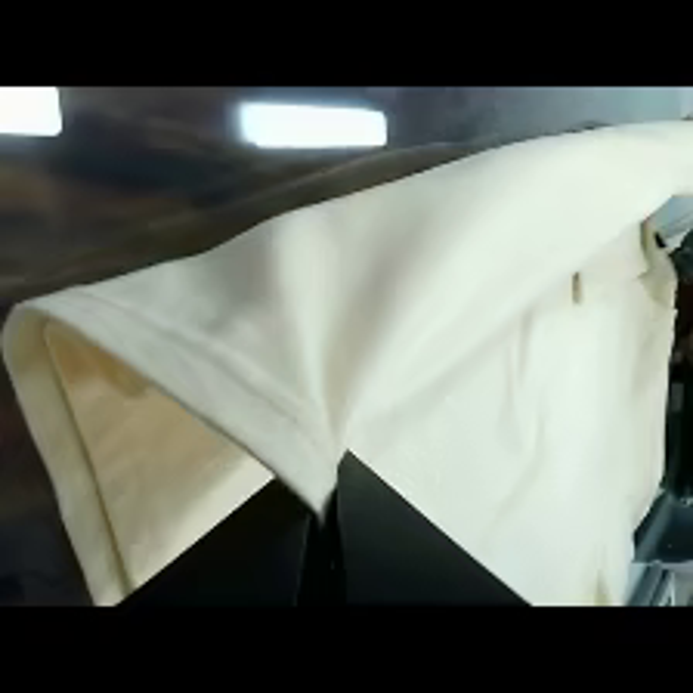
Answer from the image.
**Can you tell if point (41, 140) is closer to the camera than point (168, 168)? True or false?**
True

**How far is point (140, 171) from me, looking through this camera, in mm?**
213 mm

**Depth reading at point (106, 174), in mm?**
204 mm

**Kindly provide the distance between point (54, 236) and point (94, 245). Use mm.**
11 mm

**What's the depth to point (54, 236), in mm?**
195 mm

